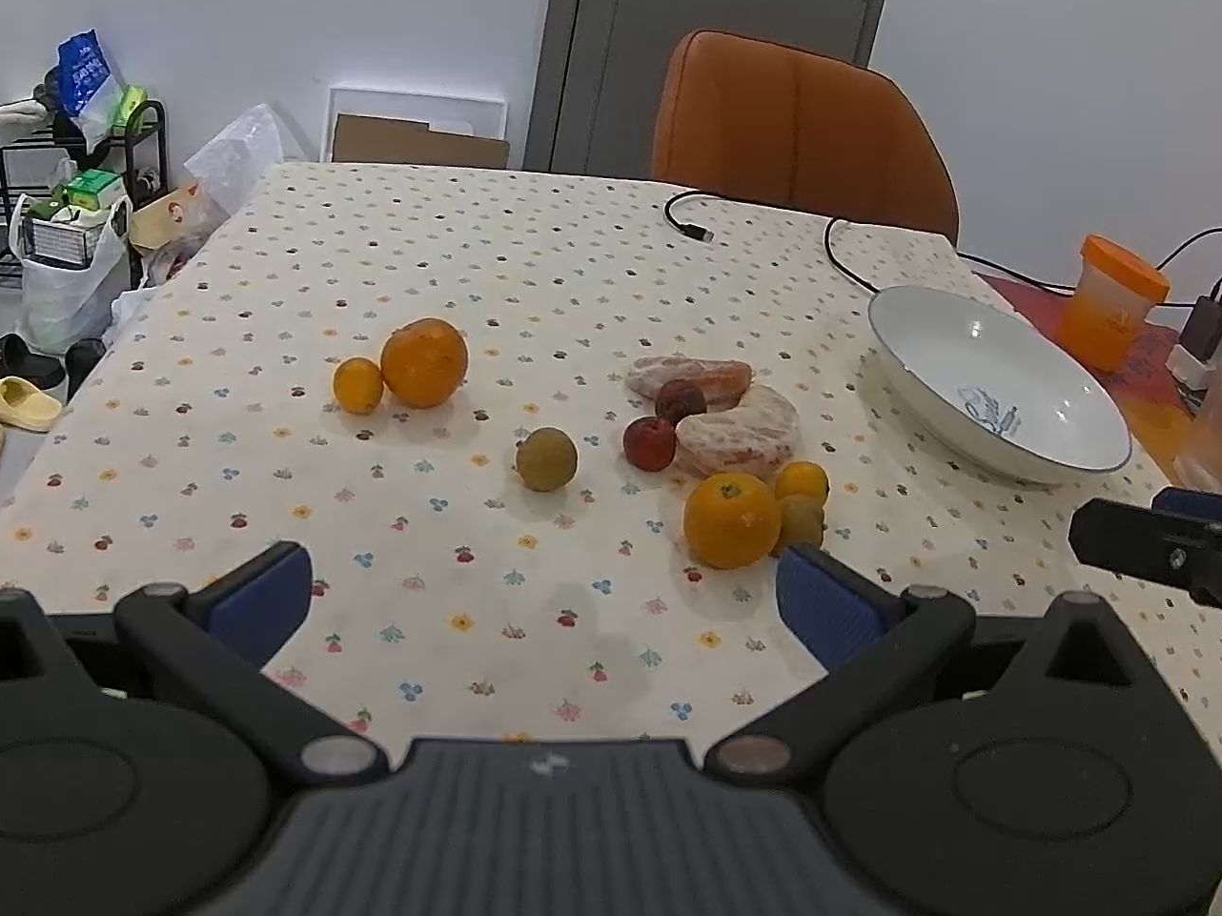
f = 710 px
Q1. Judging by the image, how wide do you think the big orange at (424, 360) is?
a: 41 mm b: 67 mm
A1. a

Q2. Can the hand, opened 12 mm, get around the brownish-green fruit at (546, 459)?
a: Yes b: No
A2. b

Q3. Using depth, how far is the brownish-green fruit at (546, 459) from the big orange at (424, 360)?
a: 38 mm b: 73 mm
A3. b

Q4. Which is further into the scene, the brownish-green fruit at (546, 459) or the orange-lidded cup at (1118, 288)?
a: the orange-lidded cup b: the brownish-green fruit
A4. a

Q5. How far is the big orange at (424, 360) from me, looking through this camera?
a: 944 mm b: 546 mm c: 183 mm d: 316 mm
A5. d

